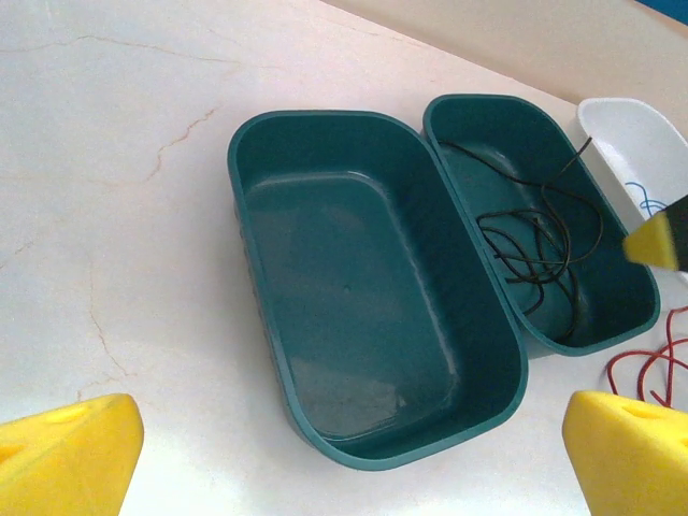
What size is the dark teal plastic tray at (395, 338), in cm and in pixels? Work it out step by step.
True size ≈ 24.3 cm
Edge pixels: (330, 112), (427, 455)
Size in pixels = √((427 − 330)² + (455 − 112)²) = 356 px
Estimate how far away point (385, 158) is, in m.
0.374
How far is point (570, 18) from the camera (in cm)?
49.2
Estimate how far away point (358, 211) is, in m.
0.365
